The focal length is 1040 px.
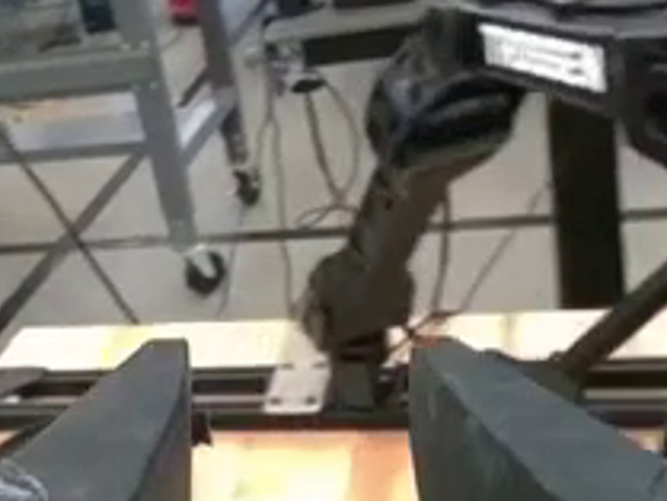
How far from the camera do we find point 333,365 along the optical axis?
923mm

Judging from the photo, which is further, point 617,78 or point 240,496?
point 240,496

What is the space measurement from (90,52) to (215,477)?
78.29 inches

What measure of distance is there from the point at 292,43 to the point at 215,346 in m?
0.47

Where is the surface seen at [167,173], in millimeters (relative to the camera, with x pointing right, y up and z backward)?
(-450, 205, -2740)

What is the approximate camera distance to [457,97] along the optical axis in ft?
1.87

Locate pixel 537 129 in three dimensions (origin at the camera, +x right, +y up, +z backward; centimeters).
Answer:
(65.8, 40.1, -349.0)

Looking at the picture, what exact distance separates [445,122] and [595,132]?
33.70 inches

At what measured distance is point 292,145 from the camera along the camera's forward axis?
3735 mm

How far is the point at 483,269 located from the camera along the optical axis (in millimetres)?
2758

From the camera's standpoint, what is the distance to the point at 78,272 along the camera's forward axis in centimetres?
306.5

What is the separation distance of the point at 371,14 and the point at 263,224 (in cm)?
187.2

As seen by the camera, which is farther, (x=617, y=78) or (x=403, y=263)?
(x=403, y=263)

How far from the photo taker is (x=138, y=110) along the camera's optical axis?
2647mm

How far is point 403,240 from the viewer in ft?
2.54

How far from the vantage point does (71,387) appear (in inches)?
39.31

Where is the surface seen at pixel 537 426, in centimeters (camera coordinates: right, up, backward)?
(1.6, -1.4, -8.6)

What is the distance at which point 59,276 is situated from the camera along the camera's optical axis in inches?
120.40

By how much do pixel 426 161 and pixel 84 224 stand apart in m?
2.88

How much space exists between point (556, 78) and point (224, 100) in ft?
9.25
